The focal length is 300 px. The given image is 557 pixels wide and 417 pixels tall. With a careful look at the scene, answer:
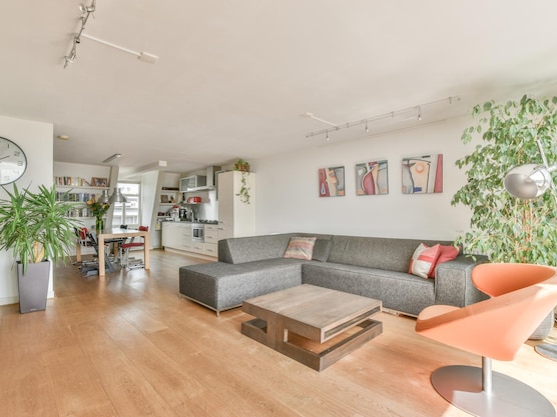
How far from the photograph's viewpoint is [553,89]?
294cm

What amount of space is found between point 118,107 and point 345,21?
8.37 feet

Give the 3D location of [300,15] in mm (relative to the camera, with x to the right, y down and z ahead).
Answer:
(124, -1144, 1762)

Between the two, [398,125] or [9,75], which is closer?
[9,75]

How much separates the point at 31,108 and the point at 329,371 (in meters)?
3.93

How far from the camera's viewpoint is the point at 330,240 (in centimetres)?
446

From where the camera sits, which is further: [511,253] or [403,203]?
[403,203]

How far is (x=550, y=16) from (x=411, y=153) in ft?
7.80

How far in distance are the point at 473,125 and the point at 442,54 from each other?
1828 mm

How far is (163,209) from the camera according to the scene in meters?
8.98

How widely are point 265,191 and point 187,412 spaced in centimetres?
487

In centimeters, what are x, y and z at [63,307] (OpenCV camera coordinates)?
(-251, 116, 334)

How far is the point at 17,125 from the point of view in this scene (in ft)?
11.4

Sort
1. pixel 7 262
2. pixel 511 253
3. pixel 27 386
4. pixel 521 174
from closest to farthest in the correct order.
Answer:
pixel 27 386 → pixel 521 174 → pixel 511 253 → pixel 7 262

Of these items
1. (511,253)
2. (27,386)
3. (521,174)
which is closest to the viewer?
(27,386)

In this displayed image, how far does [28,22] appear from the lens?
173cm

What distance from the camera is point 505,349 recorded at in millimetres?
1582

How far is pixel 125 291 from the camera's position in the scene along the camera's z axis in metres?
4.06

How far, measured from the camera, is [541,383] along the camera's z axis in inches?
79.8

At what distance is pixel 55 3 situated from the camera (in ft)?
5.20

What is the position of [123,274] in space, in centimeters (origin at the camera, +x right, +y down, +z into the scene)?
(-276, 118, 516)

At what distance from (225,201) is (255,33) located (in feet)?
15.4

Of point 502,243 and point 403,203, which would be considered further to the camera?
point 403,203
